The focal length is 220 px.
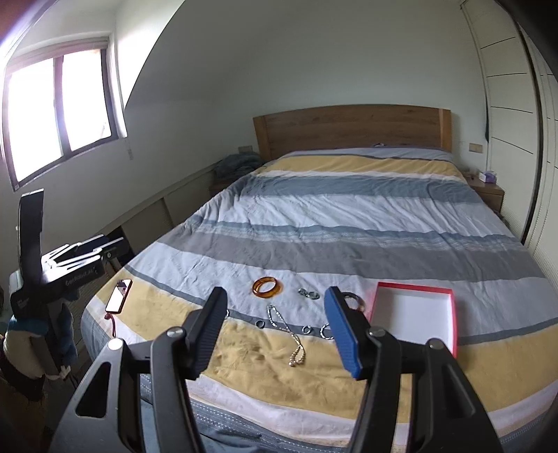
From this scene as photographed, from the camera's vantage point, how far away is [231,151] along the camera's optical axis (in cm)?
221.3

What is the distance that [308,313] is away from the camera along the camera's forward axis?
0.483 m

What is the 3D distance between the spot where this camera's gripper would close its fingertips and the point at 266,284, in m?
0.481

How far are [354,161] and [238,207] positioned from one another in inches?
35.35

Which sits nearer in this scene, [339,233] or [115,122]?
[339,233]

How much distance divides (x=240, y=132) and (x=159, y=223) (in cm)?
124.8

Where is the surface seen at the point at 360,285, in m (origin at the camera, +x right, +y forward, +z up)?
(0.223, 0.523, -0.135)

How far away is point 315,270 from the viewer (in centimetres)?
61.2

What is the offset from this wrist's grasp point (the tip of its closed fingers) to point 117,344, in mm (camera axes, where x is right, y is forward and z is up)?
(-66, -69, -8)

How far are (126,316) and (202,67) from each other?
2.331 metres

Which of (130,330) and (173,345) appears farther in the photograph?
(130,330)

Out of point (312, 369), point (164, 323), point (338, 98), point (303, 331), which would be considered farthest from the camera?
point (338, 98)

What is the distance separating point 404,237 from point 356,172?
801mm

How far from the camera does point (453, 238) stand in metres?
0.578

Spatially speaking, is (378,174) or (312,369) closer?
(312,369)

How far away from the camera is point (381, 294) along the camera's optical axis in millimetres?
479

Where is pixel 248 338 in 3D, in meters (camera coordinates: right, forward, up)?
(-0.064, 0.450, -0.241)

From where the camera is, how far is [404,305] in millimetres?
435

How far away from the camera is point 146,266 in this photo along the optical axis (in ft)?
2.437

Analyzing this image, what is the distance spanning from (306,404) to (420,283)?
41.6cm

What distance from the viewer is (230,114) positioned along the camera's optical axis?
1.995 m

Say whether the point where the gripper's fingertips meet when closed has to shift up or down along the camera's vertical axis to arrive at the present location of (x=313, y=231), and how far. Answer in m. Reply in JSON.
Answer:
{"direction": "up", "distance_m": 0.047}

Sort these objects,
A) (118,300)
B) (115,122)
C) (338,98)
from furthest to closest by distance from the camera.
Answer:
1. (338,98)
2. (115,122)
3. (118,300)

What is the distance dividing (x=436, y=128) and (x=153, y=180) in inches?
94.90

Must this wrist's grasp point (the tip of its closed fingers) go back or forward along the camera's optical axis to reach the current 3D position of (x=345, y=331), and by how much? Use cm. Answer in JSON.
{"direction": "back", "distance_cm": 4.7}

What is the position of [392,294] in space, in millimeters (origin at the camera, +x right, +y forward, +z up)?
(295, 468, -152)

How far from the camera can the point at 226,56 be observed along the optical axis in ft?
5.375
